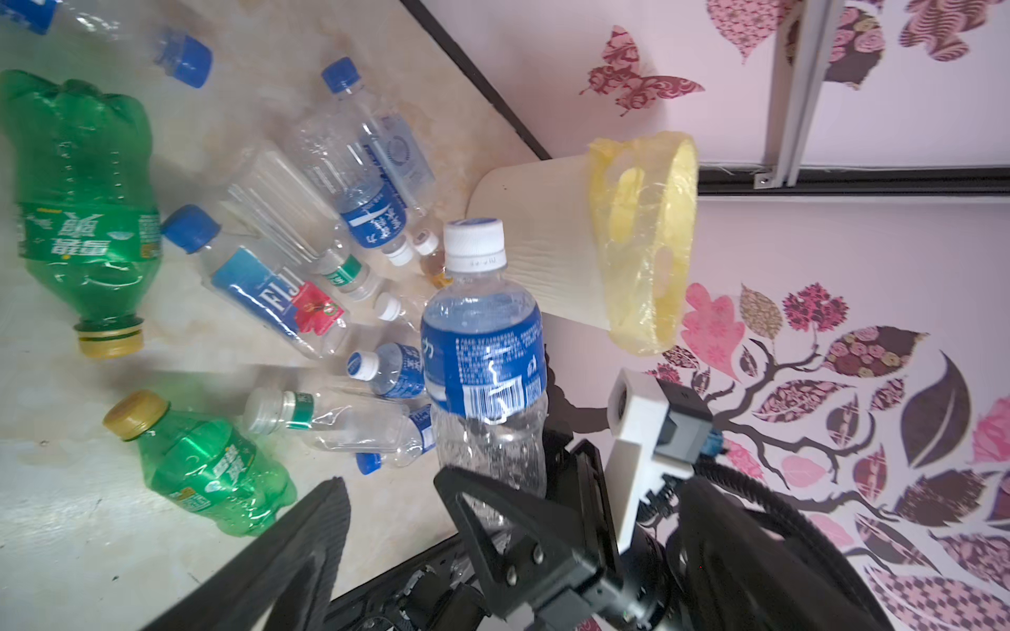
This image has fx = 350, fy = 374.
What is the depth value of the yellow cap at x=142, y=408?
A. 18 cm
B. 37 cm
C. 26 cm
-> C. 26 cm
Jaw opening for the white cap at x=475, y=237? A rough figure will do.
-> 3 cm.
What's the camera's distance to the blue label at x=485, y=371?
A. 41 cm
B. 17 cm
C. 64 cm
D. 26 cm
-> B. 17 cm
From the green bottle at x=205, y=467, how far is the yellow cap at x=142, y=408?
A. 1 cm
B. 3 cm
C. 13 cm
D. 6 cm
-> D. 6 cm
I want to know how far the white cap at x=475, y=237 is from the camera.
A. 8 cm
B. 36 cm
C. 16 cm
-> C. 16 cm
